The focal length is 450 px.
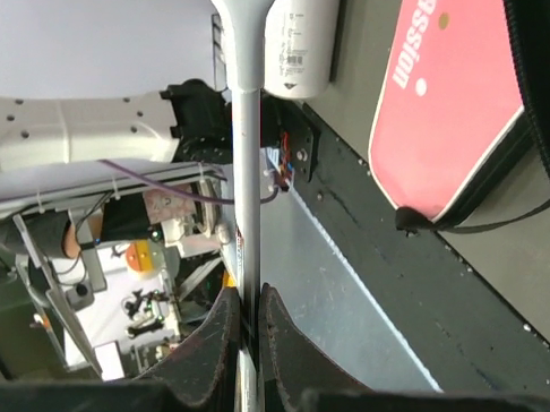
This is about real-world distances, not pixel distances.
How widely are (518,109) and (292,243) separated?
0.424 metres

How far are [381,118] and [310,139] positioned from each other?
0.561ft

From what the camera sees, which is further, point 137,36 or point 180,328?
point 180,328

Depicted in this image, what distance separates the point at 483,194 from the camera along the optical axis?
0.268 metres

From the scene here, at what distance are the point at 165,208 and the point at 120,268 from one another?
238.9 cm

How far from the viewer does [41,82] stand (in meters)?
0.733

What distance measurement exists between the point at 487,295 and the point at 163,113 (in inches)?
13.98

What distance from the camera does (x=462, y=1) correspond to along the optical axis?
23.5 centimetres

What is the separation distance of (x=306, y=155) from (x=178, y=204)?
56.7cm

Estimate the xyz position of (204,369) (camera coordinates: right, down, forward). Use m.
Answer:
(-0.013, 0.030, 0.078)

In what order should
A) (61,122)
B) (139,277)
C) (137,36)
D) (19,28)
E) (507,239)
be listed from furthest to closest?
(139,277), (137,36), (19,28), (61,122), (507,239)

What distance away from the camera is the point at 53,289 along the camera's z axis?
0.716 metres

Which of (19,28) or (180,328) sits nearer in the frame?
(19,28)

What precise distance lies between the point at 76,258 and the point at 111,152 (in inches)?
20.47

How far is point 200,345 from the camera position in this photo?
0.091 m

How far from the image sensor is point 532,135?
0.235 meters

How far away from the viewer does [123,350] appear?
3460 mm

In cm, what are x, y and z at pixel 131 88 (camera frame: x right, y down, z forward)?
(-25.6, -20.8, 79.7)

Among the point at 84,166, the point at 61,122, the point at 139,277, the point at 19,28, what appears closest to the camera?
the point at 61,122

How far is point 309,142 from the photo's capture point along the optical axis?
19.52 inches

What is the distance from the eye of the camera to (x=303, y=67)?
40.5 centimetres

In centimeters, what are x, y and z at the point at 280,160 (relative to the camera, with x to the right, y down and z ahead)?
(0.6, -6.2, 61.3)

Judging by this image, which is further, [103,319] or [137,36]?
[103,319]
